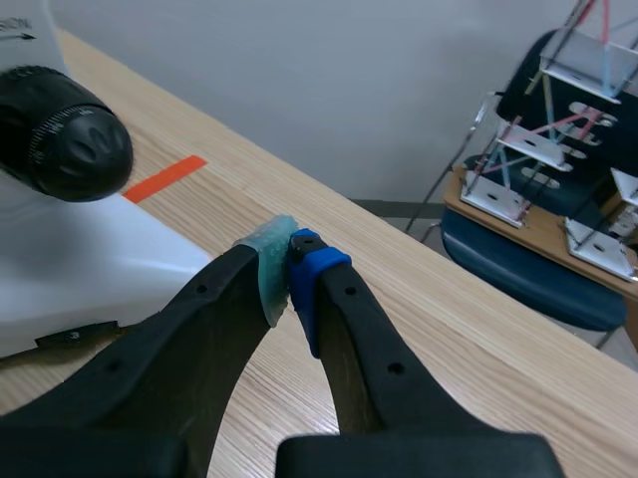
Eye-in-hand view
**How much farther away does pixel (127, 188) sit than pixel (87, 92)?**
16.2 centimetres

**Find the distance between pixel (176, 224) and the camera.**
33.7 centimetres

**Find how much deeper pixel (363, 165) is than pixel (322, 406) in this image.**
102.4 centimetres

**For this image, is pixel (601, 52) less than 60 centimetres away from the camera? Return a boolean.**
False

